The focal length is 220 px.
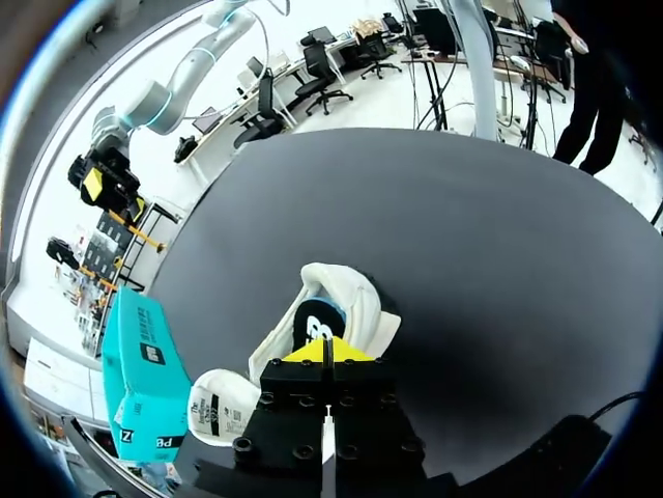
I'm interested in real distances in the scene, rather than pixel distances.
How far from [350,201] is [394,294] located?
0.178 m

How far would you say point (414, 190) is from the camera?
1.027 ft

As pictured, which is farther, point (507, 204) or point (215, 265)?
point (215, 265)

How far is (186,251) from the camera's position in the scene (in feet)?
1.906

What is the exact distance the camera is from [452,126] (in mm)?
1377

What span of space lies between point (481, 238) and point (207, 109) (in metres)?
3.160

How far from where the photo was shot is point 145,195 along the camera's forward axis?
2.001 metres

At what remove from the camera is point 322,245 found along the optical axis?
34.2 cm

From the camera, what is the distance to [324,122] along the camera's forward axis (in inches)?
90.60

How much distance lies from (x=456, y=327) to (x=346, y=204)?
0.833 feet

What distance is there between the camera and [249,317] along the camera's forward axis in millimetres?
340

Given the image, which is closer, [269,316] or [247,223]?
[269,316]

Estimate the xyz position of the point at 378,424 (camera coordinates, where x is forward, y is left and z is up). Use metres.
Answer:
(0.052, -0.015, -0.053)

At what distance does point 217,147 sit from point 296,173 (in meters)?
2.755

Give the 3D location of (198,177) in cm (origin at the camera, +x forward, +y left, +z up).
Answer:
(248.6, 179.8, 105.1)

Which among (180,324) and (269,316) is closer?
(269,316)

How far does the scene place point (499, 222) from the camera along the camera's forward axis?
226mm
